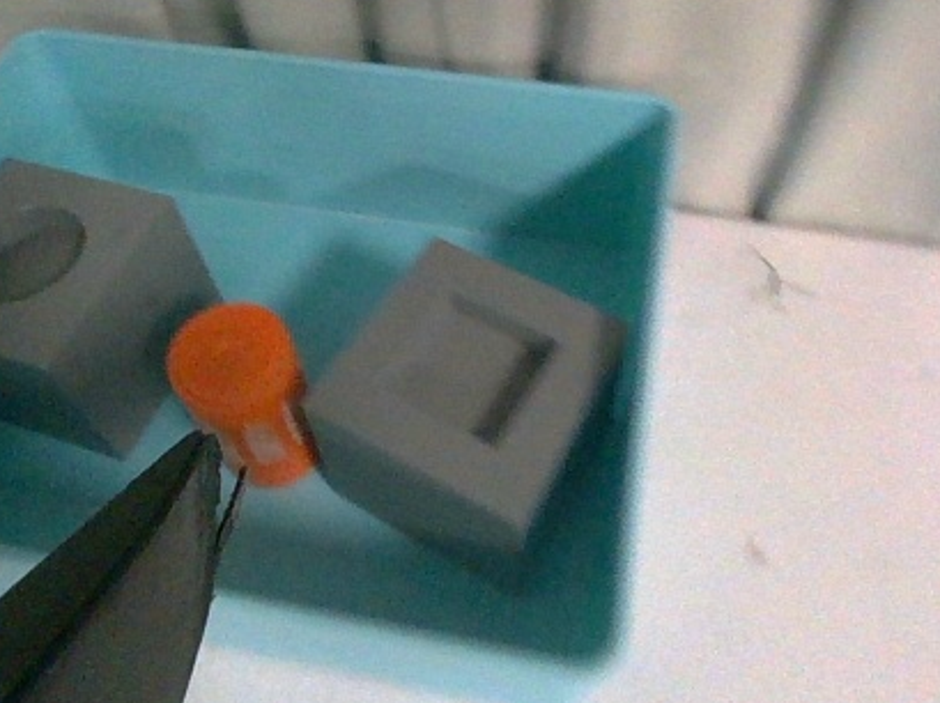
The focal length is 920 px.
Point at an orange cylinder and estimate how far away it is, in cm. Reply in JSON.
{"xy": [233, 359], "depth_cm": 34.0}
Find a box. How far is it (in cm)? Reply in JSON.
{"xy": [309, 171], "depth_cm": 46.9}
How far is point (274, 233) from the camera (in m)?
0.48
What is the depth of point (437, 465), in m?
0.31
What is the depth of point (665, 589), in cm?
36.6
